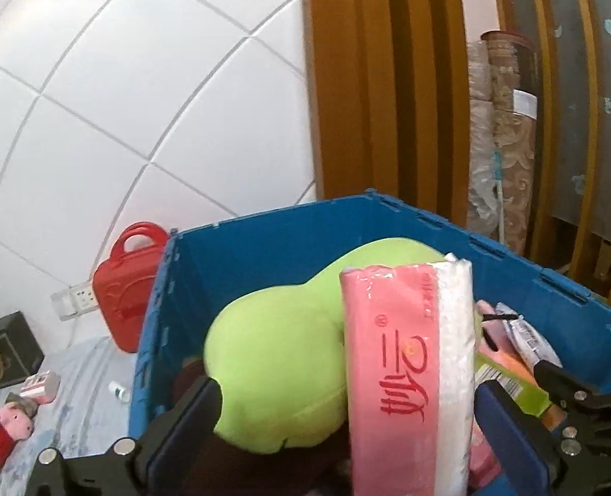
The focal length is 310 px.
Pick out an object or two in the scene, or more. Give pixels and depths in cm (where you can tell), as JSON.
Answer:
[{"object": "black box", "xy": [2, 360]}, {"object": "blue bin", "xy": [295, 231], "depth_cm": 60.7}, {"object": "pink tissue pack", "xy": [408, 380], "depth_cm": 10.4}, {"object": "red case", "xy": [124, 298], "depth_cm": 62.6}, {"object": "small pig toy", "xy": [2, 431]}, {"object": "green plush", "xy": [275, 344], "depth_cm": 15.5}]

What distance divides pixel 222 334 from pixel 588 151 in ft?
4.047

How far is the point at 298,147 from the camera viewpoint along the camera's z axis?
83.5cm

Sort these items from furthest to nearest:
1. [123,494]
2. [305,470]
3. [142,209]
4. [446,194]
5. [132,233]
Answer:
[446,194] → [142,209] → [132,233] → [305,470] → [123,494]

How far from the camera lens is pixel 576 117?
781 millimetres

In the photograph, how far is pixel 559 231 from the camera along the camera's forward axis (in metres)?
1.054

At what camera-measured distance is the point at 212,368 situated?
161 mm

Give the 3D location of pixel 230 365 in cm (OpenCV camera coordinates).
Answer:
(-4.0, 5.9, 15.0)

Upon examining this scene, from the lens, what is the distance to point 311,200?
899 mm

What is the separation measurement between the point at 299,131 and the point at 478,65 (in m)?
0.647

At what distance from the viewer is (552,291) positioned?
245 millimetres

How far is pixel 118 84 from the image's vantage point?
0.613 meters

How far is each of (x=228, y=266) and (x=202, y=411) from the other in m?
0.507

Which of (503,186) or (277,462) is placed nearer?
(277,462)

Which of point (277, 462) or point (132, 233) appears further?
point (132, 233)

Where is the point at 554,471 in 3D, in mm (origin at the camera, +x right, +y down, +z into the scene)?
(59, 53, 43)

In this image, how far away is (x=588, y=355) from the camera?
0.645 feet

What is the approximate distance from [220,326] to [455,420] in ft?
0.452
